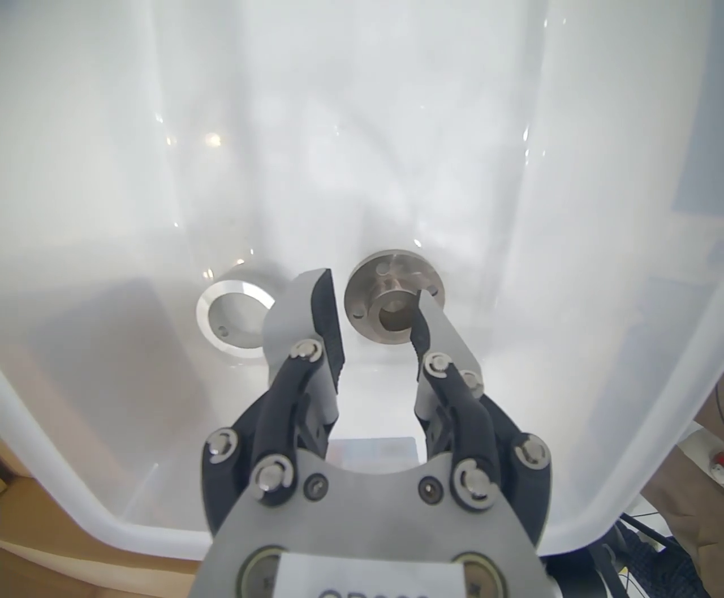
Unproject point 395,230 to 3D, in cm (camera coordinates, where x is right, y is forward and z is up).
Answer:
(1.9, 13.8, 3.6)

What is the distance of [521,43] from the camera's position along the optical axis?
0.343 feet

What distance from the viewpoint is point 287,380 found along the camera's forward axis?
8.4 cm

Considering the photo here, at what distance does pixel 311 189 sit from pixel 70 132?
0.115 m

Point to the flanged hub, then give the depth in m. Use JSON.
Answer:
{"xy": [389, 275], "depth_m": 0.140}

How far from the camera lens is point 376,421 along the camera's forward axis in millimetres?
193

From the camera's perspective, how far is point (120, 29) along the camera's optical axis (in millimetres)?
99

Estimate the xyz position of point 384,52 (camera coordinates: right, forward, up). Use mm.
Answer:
(11, 107, 103)

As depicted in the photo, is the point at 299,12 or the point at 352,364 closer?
the point at 299,12

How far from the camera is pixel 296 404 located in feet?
0.254

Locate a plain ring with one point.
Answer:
[211,316]

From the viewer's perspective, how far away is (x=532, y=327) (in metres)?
0.161

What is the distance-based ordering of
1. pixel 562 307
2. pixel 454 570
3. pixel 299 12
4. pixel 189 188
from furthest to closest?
pixel 562 307
pixel 189 188
pixel 299 12
pixel 454 570

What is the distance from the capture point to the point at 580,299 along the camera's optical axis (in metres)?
0.153

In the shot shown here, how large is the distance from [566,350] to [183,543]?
0.721ft

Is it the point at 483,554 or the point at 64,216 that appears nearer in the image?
the point at 483,554

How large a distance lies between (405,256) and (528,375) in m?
0.120

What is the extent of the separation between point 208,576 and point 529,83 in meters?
0.191

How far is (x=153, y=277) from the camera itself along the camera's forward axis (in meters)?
0.146
